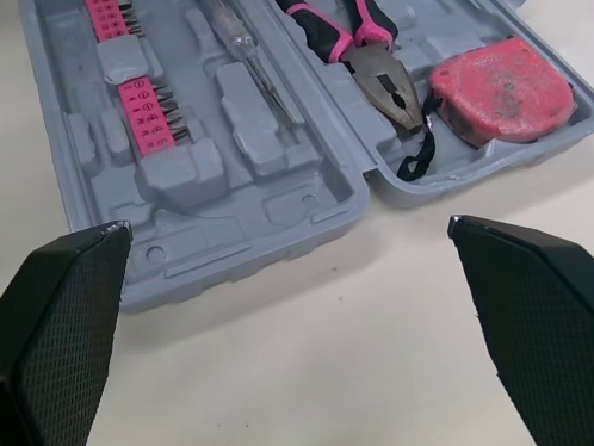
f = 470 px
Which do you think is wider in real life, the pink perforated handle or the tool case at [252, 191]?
the tool case
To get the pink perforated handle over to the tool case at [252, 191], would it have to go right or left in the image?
right
